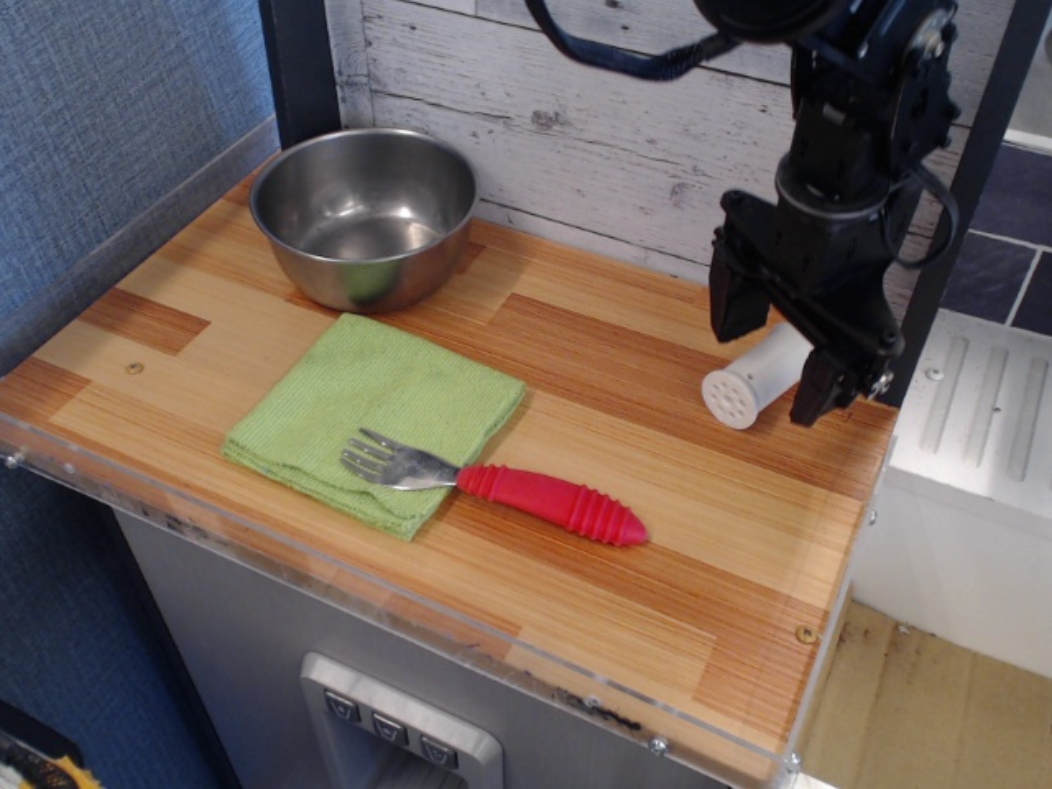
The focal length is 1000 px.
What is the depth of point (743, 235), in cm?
42.0
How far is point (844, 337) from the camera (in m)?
0.385
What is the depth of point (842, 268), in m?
0.380
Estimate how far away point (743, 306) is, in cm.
44.4
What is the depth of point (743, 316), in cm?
45.0
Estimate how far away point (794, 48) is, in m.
0.326
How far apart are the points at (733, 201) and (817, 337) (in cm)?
6.7
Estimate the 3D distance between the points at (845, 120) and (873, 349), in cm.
8.8
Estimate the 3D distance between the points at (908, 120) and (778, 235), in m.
0.076
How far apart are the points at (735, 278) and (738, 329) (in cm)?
3.9
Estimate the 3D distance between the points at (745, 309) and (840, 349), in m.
0.068
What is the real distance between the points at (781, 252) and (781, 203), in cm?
2.2
